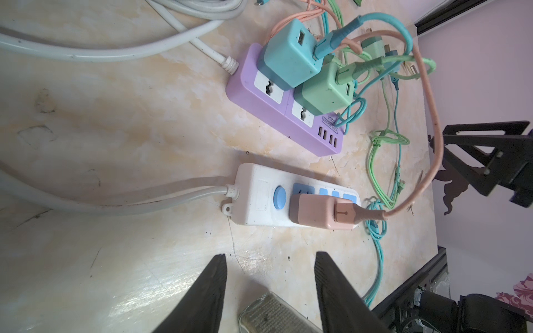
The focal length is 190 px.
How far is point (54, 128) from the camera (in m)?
0.12
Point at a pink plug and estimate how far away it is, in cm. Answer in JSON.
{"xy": [320, 211], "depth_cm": 15.5}
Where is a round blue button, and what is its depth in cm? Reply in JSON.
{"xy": [279, 197], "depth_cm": 17.6}
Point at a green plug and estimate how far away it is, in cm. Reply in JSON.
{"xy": [322, 89], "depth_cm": 17.3}
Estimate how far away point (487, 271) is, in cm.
53.9
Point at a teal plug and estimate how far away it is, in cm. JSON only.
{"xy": [288, 55], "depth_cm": 14.9}
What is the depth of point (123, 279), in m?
0.13
